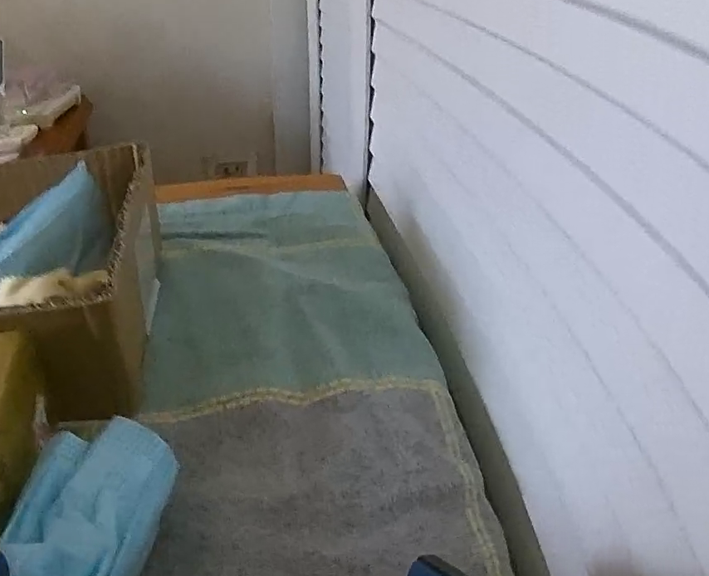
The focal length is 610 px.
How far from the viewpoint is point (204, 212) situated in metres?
0.381

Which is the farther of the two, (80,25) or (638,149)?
(80,25)

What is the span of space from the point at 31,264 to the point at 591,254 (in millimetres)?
226

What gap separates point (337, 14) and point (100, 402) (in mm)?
586

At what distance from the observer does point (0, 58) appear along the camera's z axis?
607 millimetres

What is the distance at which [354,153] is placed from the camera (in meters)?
0.480

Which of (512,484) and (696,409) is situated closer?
(696,409)

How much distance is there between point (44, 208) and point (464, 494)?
22.3 cm

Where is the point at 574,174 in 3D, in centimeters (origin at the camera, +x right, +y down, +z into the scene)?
(7.2, -3.9, 19.0)

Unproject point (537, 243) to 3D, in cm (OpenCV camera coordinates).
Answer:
(6.7, -1.8, 22.0)

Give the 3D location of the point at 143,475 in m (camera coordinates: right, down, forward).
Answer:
(-0.066, 0.059, 0.179)

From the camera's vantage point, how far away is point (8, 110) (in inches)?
26.85

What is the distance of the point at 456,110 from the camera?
0.283m

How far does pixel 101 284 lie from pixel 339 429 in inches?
4.98

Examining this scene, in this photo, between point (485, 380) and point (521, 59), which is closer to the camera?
point (521, 59)

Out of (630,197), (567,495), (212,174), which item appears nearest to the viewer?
(630,197)

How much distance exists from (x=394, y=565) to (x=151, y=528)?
0.080 metres

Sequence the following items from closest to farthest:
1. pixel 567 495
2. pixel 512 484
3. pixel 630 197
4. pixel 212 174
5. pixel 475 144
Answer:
pixel 630 197, pixel 567 495, pixel 512 484, pixel 475 144, pixel 212 174

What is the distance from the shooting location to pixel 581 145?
184 millimetres

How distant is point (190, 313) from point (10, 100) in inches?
23.41

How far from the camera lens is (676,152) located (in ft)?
0.455

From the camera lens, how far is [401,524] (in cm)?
20.0

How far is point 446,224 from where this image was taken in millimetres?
315
